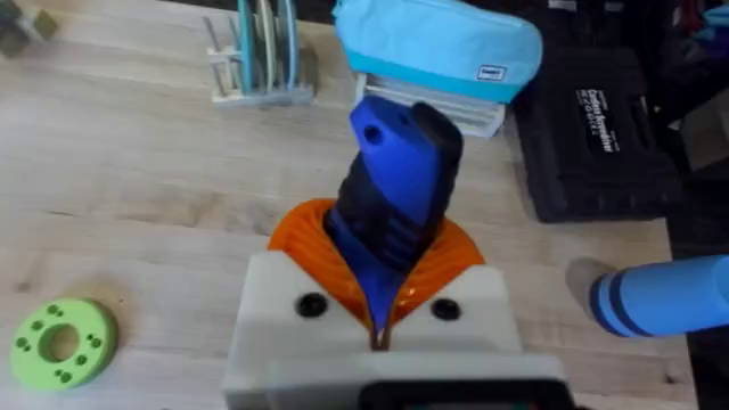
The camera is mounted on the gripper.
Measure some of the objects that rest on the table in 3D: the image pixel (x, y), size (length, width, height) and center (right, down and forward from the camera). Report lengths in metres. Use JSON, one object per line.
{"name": "green ring", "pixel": [32, 363], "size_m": [0.091, 0.084, 0.021], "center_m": [-0.297, 0.139, 0.425]}

